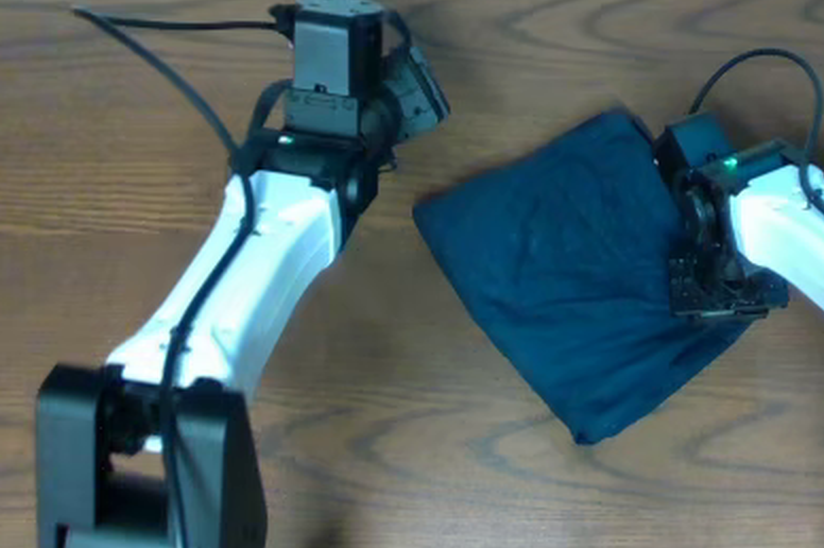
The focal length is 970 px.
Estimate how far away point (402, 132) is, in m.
0.777
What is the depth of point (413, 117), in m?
0.771
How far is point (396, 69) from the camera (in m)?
0.754
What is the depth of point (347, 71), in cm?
63.3
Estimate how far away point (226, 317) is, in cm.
49.7
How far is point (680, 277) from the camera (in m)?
0.858
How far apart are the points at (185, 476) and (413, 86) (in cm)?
40.5
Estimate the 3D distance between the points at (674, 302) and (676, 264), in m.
0.036
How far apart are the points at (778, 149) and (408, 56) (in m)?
0.288
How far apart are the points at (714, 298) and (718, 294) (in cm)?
1.3
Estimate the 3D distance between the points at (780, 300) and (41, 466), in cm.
59.5
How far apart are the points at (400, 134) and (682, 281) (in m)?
0.277
